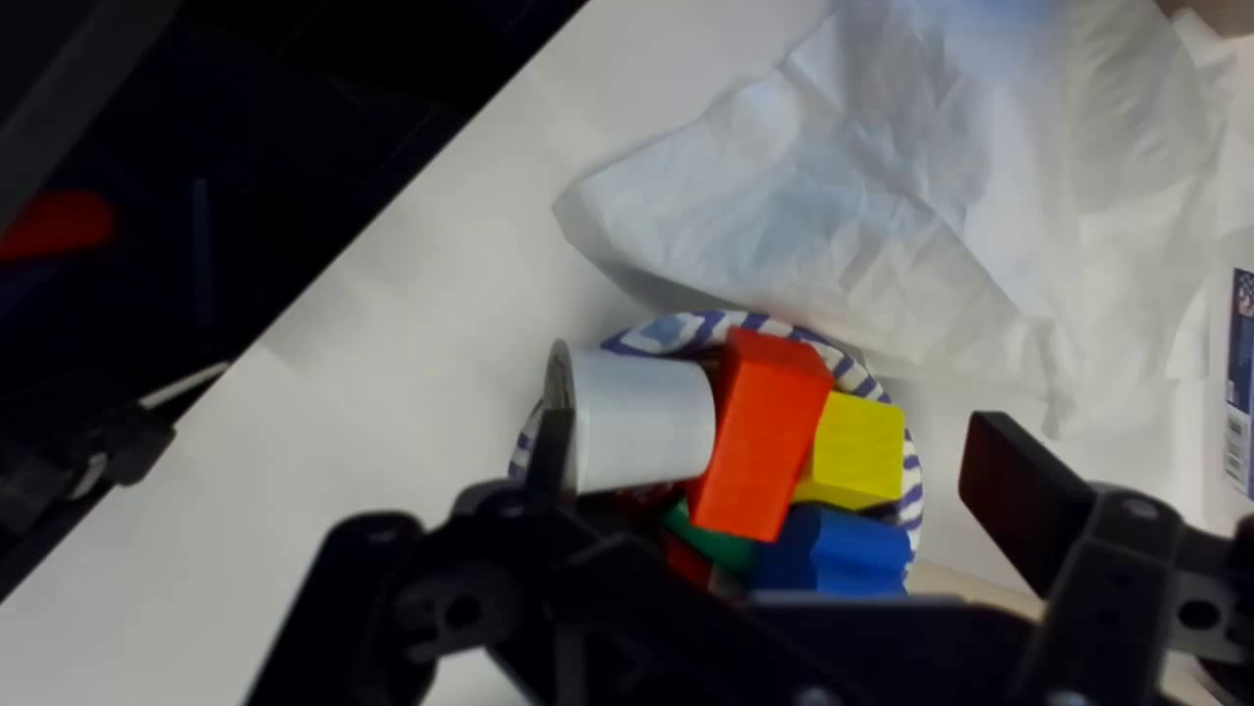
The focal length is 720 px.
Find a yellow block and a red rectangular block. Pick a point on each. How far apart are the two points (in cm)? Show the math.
Yellow block: pixel (857, 445), depth ≈ 22.4 cm
Red rectangular block: pixel (763, 436), depth ≈ 21.2 cm
Gap in the image plane ≈ 3.2 cm
Depth gap = 22.4 − 21.2 = 1.2 cm
Distance = √(gap in the image plane² + depth gap²) = √(3.2² + 1.2²) = 3.4 cm
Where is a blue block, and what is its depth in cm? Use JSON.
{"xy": [852, 553], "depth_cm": 22.3}
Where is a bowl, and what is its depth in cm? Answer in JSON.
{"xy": [676, 334], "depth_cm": 22.4}
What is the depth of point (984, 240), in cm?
22.1
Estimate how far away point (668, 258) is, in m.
0.255
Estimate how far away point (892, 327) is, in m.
0.241
